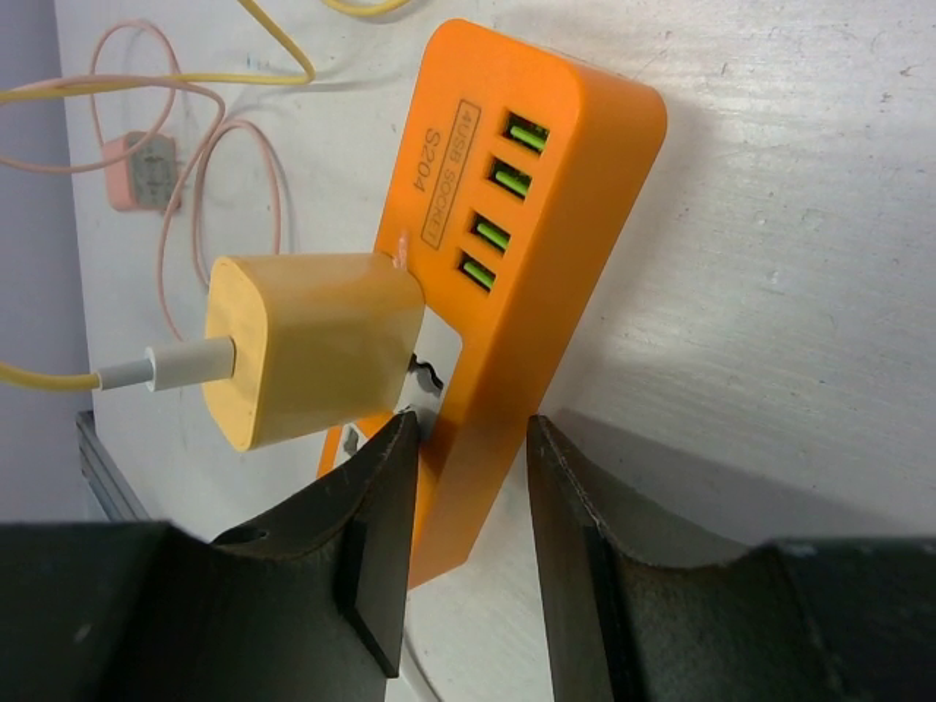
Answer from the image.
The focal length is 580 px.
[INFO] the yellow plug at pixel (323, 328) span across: 4.1 centimetres.
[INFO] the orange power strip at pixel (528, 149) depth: 11.4 centimetres.
